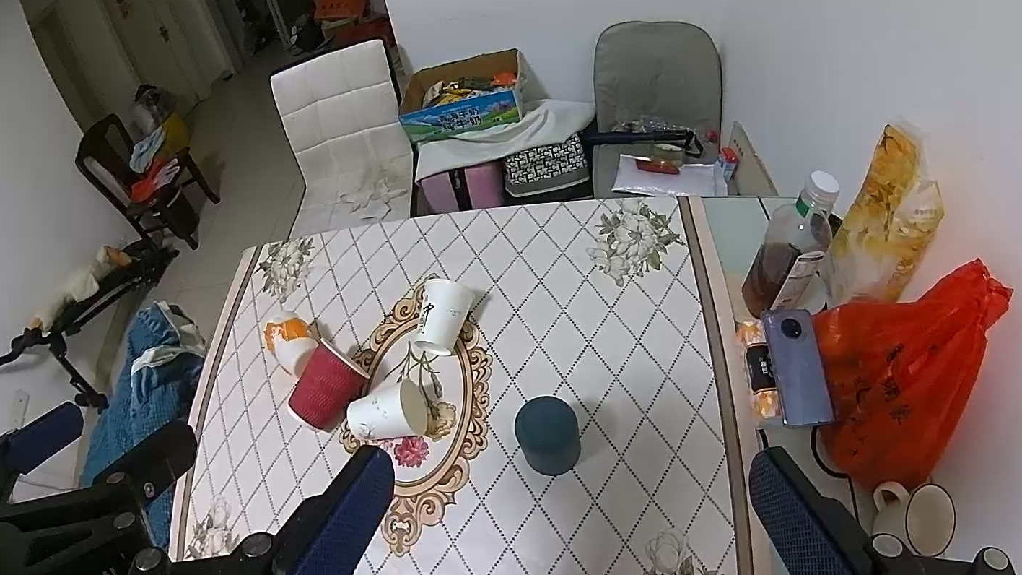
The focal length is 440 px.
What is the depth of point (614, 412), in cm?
54.5
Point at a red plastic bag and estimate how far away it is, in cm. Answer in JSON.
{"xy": [905, 383], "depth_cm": 37.9}
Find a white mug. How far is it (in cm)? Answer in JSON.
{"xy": [927, 516], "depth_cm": 35.4}
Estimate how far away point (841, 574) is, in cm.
6.6
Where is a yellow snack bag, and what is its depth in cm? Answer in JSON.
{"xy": [887, 217], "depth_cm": 45.3}
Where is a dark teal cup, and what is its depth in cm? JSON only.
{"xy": [546, 435], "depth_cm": 43.5}
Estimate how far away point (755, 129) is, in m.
1.018
